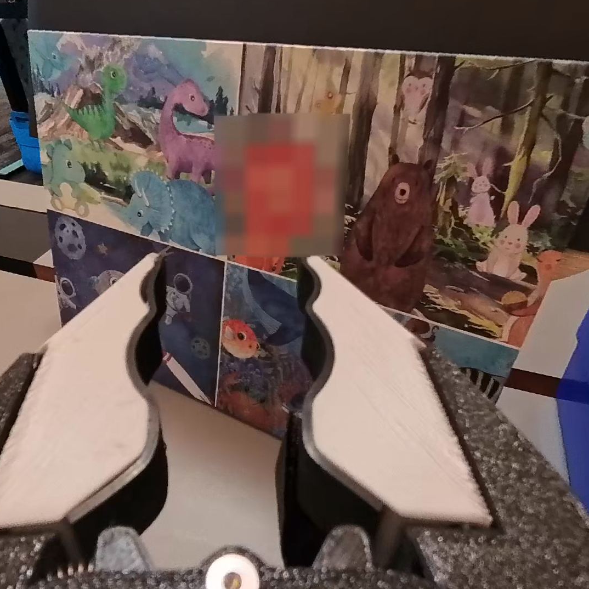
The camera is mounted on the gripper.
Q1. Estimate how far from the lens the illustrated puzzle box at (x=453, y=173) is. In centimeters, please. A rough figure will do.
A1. ~19 cm.

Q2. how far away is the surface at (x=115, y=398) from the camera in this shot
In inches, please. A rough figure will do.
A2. ~3 in.

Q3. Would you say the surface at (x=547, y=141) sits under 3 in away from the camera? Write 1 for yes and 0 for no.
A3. 0

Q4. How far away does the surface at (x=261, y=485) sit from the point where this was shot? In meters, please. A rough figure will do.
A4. ~0.26 m.

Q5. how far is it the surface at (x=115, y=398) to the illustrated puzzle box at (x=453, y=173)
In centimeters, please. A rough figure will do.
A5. ~17 cm.

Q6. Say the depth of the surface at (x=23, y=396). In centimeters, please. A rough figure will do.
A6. ~7 cm.

